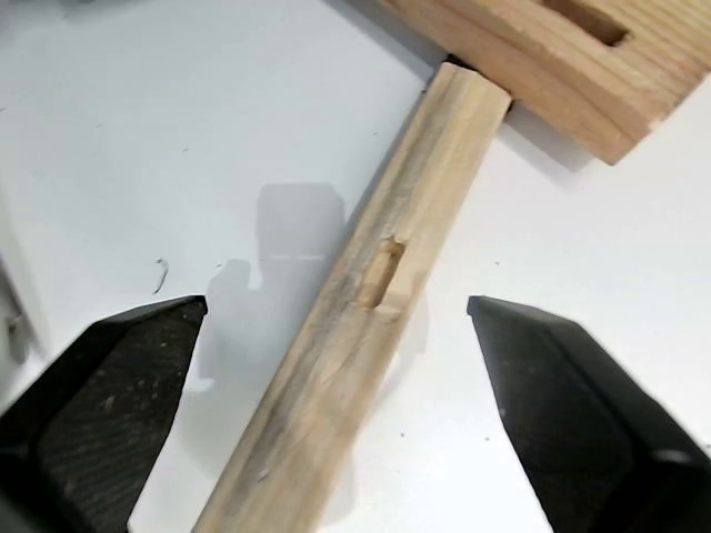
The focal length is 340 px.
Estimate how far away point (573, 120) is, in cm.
14.1
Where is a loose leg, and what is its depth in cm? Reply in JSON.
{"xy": [367, 321], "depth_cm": 12.8}
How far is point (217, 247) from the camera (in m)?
0.172
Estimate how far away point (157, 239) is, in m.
0.177
